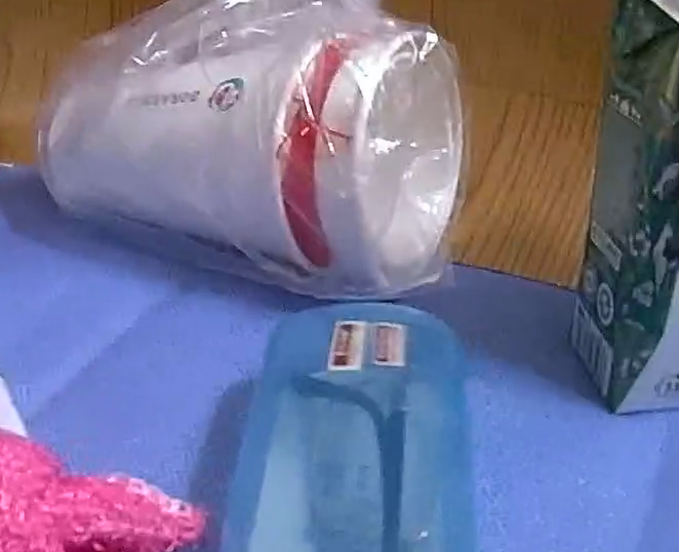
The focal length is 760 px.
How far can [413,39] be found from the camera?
0.233 metres

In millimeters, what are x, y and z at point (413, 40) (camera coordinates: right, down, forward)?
(23, -75, 234)

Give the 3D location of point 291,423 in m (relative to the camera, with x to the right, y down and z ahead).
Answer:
(-0.009, 0.028, 0.143)

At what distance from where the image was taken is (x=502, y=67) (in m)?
0.285

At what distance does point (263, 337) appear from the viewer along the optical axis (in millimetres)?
230

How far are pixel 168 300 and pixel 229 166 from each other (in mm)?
49

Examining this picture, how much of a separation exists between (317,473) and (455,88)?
0.168 m

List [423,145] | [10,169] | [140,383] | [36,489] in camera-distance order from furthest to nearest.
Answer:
[10,169] → [423,145] → [140,383] → [36,489]

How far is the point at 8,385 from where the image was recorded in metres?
0.216

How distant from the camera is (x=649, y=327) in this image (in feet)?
0.620

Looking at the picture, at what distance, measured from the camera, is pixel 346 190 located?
0.222 metres

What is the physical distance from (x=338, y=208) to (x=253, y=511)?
4.63 inches

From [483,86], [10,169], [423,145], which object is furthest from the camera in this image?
[10,169]

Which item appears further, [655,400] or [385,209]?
[385,209]

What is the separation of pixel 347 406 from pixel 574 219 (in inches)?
6.13

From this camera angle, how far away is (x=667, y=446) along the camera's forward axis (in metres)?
0.189

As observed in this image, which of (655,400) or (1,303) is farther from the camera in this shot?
(1,303)

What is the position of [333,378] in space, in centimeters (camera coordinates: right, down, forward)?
(-0.1, 2.1, 15.4)

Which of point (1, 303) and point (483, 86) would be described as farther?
point (483, 86)

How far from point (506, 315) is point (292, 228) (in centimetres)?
7.3

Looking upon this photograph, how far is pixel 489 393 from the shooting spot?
0.209 meters

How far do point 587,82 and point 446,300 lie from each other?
10.4cm

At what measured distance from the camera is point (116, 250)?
277 millimetres
